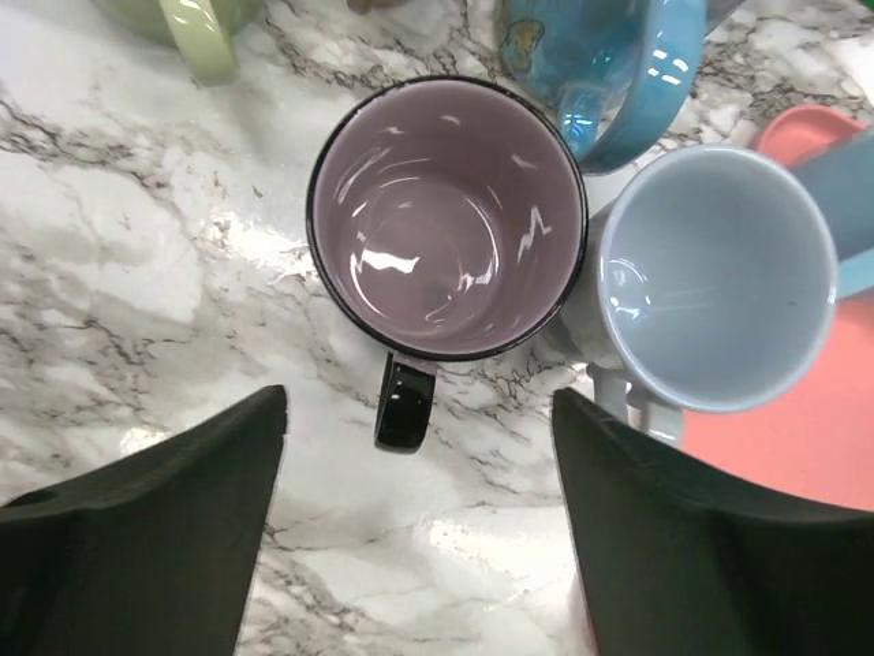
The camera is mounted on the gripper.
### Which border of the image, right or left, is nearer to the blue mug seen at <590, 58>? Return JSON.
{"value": "right"}

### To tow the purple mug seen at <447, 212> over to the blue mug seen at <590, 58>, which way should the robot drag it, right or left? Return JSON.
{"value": "right"}

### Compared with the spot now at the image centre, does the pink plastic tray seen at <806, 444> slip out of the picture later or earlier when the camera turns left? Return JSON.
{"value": "earlier"}

